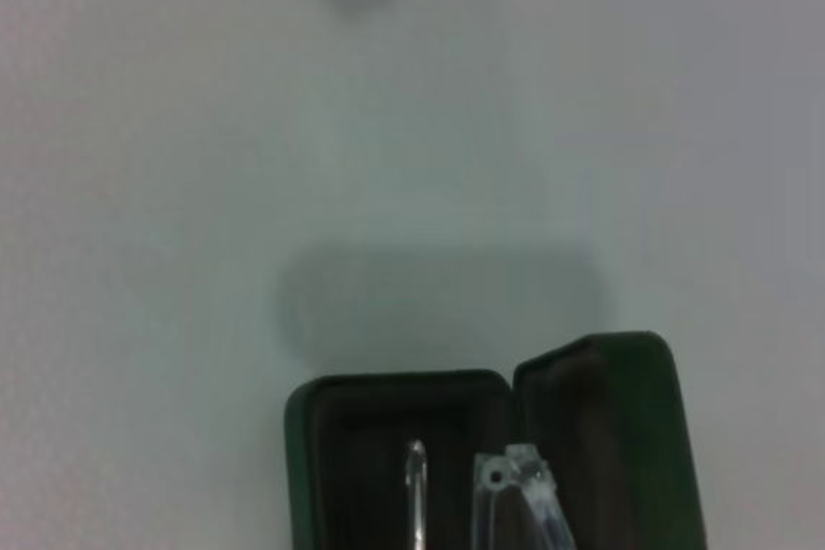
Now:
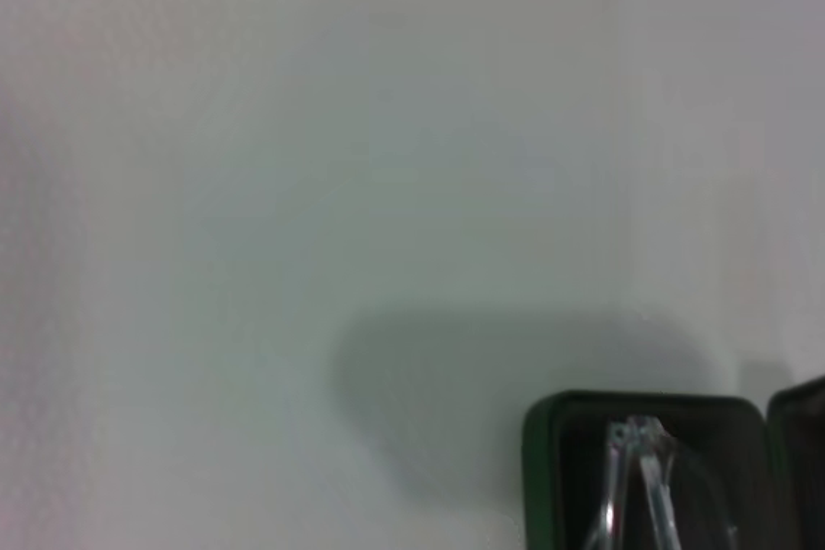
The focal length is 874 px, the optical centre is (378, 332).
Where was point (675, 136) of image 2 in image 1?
[433, 115]
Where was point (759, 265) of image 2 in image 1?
[520, 235]
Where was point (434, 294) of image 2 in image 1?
[188, 295]
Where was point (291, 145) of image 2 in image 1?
[23, 156]
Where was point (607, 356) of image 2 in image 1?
[369, 339]
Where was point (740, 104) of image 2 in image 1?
[499, 77]
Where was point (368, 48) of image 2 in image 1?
[103, 48]
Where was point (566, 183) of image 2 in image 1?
[323, 171]
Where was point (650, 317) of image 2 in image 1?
[412, 296]
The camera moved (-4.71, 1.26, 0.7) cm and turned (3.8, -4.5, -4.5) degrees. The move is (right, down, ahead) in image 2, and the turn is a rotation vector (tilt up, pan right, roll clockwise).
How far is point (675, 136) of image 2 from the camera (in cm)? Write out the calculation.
Same point in image 1: (433, 115)
Lens distortion: small
Without the rotation = (433, 115) rotated by (-3.8, 4.5, 4.5) degrees = (516, 182)
Shift in x = 516 − 675 = -159 px
Pixels from centre = 516 − 378 = 138 px
Depth = (focal length × move right − pixels from centre × move ahead) / shift = (874 × (-4.71) − 138 × 0.7) / (-159) = (-4116.54 − 96.6) / (-159) = -4213.14 / (-159) = 26.5 cm
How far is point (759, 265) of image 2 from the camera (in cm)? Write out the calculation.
Same point in image 1: (520, 235)
Lens distortion: small
Without the rotation = (520, 235) rotated by (-3.8, 4.5, 4.5) degrees = (596, 306)
Shift in x = 596 − 759 = -163 px
Pixels from centre = 596 − 378 = 218 px
Depth = (focal length × move right − pixels from centre × move ahead) / shift = (874 × (-4.71) − 218 × 0.7) / (-163) = (-4116.54 − 152.6) / (-163) = -4269.14 / (-163) = 26.2 cm
